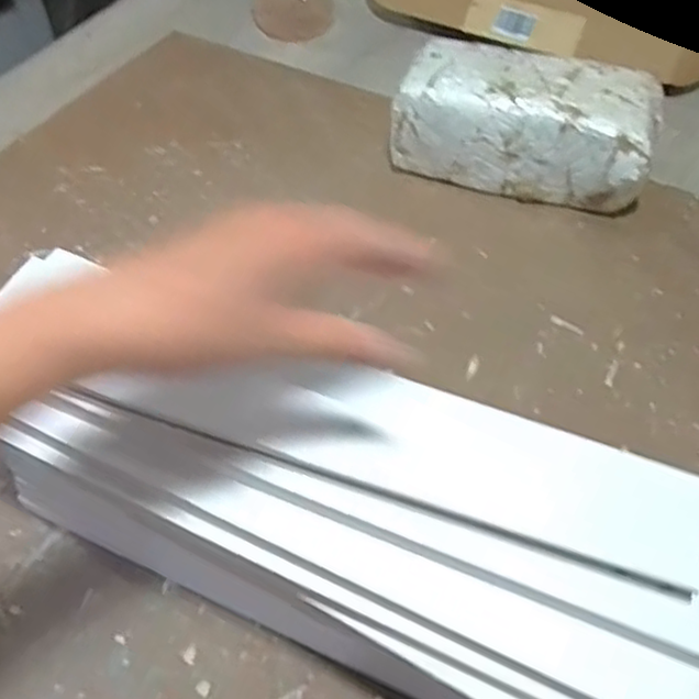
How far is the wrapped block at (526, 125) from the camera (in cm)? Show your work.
Edges: (390, 105), (653, 147)
Physical span ≈ 26.3 cm
Span in pixels = √((653 - 390)² + (147 - 105)²) = 266 px
Focal length ≈ 740 px
Depth = focal length × physical span / span in pixels = 740 × 26.3 / 266 = 73.2 cm
